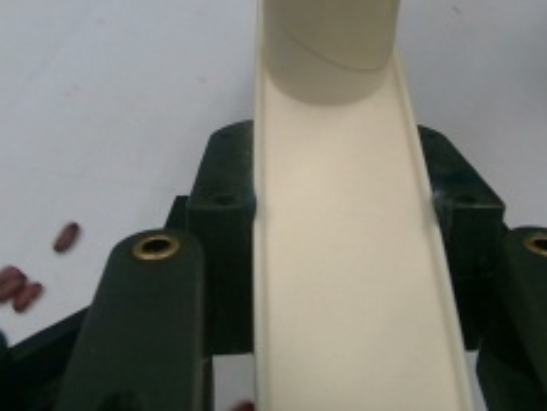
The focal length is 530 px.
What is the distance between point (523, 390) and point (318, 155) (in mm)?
50

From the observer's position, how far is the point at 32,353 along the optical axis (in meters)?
0.068

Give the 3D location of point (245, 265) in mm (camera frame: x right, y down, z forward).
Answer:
(-4, 10, 85)

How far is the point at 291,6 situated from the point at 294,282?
0.162 ft

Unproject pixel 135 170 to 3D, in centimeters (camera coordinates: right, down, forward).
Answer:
(-7.3, -1.9, 28.5)

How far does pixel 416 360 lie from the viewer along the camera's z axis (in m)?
0.075

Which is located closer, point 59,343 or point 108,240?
point 59,343

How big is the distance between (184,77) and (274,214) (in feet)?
0.851

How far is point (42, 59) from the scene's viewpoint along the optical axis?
0.356 metres

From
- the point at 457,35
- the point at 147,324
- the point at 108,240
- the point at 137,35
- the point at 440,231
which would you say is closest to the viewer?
the point at 147,324

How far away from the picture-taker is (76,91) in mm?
332

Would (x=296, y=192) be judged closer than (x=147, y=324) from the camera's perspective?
No

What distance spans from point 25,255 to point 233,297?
205 mm

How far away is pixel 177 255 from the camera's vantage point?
0.251ft

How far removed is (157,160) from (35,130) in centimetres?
8.2

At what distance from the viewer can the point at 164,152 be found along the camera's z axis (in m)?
0.290

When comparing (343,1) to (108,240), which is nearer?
(343,1)

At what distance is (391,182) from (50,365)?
0.197ft

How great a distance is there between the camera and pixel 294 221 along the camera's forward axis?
8.9 cm

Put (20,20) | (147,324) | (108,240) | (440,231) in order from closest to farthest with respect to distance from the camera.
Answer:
(147,324) < (440,231) < (108,240) < (20,20)

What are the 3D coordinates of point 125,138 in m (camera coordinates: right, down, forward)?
(-0.083, -0.038, 0.301)

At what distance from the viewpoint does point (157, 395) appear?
5.4 cm

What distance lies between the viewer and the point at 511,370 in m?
0.075
